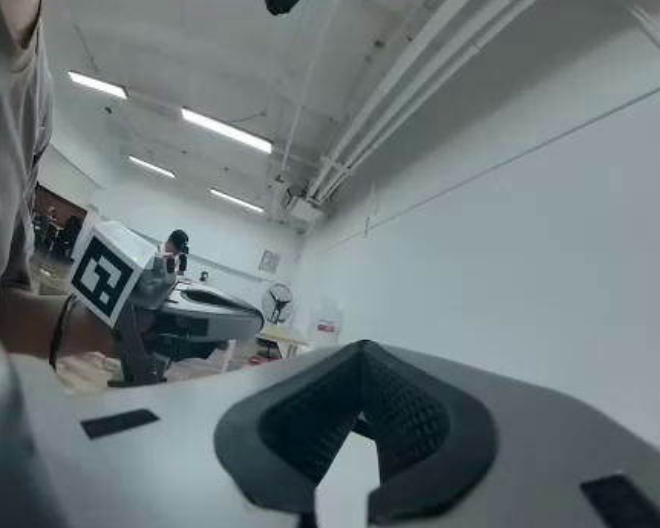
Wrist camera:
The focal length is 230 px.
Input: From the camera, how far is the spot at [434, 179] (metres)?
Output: 1.371 m.
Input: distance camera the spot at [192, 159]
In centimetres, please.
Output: 497.7 cm.
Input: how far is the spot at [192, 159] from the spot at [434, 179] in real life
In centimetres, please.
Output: 576.9 cm.
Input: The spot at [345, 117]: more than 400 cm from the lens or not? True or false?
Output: False.
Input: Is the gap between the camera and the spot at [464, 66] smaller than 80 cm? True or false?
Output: False.
